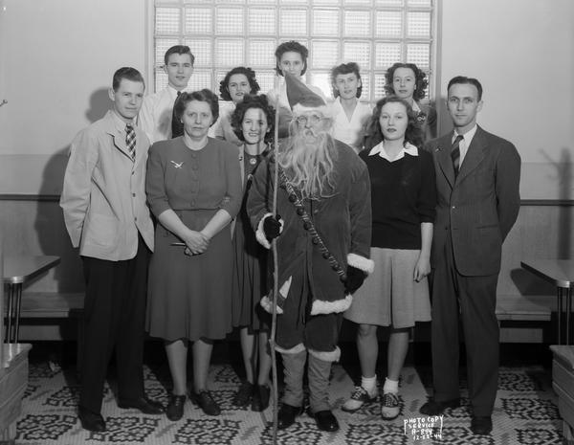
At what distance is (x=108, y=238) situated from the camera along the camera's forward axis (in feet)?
11.4

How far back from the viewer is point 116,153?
3.56 metres

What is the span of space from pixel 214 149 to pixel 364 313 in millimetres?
1154

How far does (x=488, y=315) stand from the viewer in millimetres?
3688

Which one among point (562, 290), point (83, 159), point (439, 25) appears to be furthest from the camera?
point (439, 25)

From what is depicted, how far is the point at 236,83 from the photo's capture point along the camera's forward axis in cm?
458

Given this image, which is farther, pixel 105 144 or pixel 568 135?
pixel 568 135

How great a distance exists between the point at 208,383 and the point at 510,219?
2032 millimetres

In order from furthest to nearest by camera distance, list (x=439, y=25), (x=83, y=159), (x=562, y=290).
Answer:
1. (x=439, y=25)
2. (x=562, y=290)
3. (x=83, y=159)

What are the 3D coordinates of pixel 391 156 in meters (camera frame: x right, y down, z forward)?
(0.54, -0.34, 3.73)

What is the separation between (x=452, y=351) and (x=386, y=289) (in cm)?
51

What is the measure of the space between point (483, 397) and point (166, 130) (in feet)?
8.39

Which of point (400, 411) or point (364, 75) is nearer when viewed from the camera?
point (400, 411)

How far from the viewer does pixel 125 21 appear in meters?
5.29

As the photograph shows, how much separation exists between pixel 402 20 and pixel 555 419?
10.4 ft

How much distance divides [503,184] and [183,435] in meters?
2.04

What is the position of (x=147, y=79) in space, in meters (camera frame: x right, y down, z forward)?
(-1.03, -1.05, 5.31)

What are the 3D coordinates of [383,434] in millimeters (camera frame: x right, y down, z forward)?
(477, 1053, 3557)

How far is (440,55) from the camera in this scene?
538 centimetres

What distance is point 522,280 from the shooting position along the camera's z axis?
5258mm

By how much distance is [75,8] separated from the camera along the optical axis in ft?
17.2

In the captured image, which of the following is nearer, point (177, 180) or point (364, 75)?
point (177, 180)

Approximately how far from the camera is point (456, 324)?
3.80m
